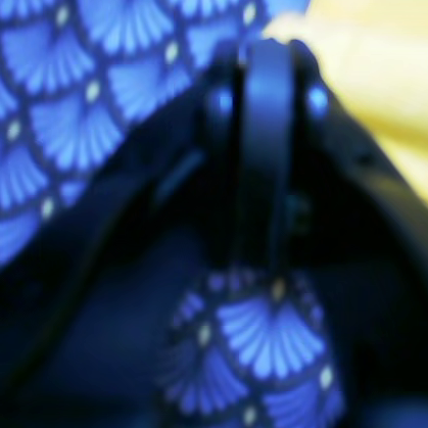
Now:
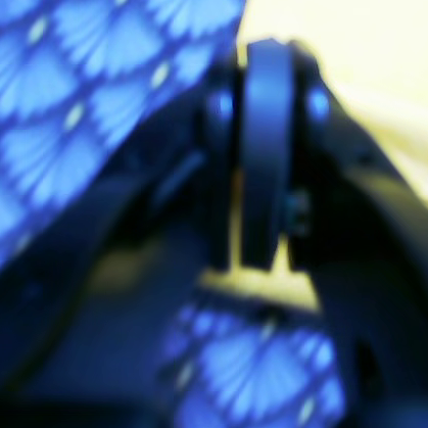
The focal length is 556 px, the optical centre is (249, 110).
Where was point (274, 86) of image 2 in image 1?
moved
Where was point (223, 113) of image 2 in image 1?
on the gripper
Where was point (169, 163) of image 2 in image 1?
on the gripper
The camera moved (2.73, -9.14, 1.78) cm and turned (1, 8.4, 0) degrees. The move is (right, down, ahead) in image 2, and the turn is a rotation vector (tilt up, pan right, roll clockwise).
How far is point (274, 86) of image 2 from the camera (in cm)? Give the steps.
In image 1: it moved, so can't triangulate
Depth ≈ 9.7 cm
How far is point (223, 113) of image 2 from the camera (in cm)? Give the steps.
In image 1: it moves with the camera, so can't triangulate
Depth ≈ 9.7 cm
